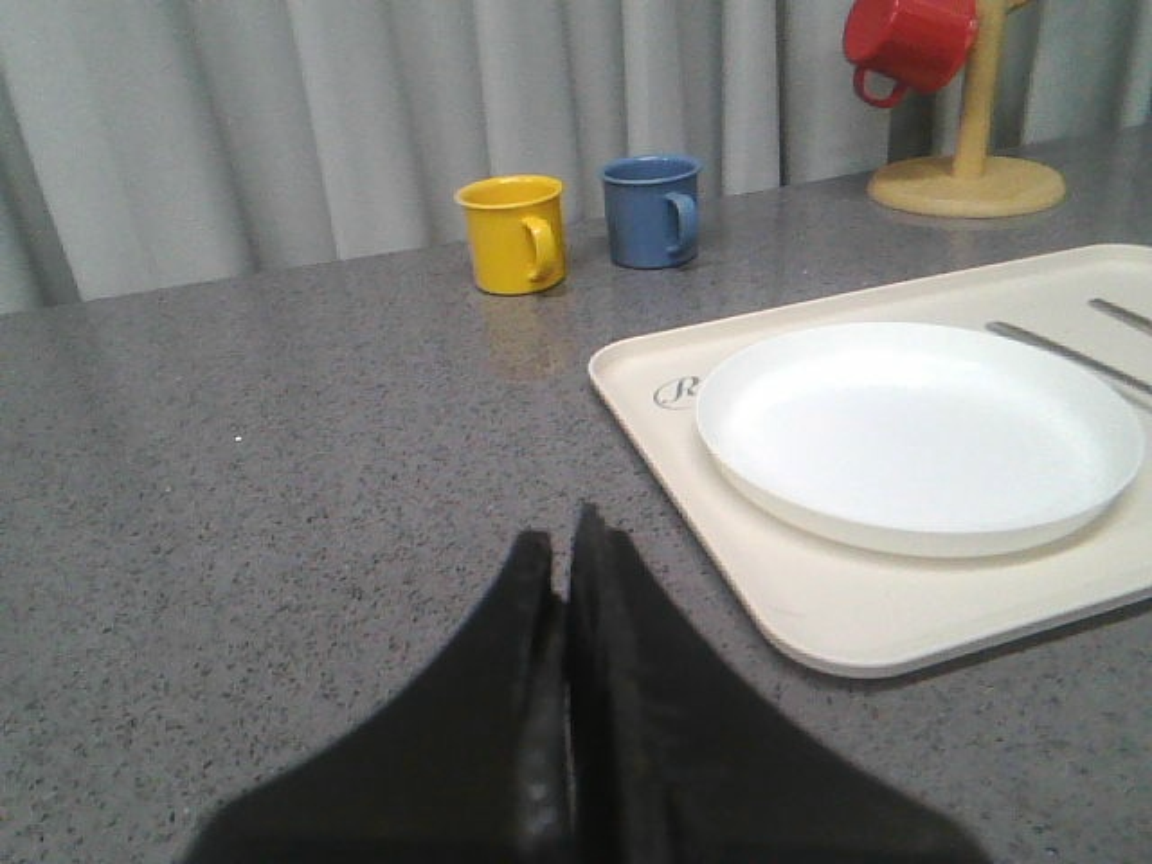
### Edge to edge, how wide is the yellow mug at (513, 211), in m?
0.067

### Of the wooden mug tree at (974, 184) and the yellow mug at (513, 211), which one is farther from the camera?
wooden mug tree

